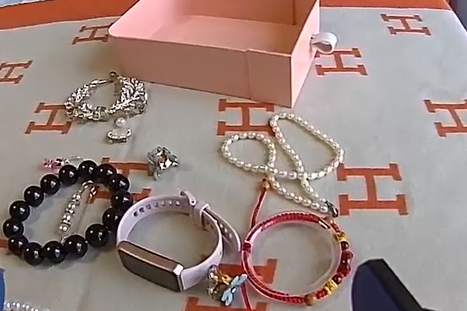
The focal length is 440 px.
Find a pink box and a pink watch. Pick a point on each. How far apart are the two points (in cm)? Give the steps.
Pink box: pixel (226, 16), depth ~ 46.6 cm
Pink watch: pixel (150, 266), depth ~ 24.0 cm
Gap across the image ~ 21.5 cm
Depth gap = 46.6 - 24.0 = 22.6 cm
Total distance = sqrt(gap across the image**2 + depth gap**2) = sqrt(21.5**2 + 22.6**2) = 31.2 cm
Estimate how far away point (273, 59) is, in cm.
32.3
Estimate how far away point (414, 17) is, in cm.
41.9
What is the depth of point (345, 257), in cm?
23.2
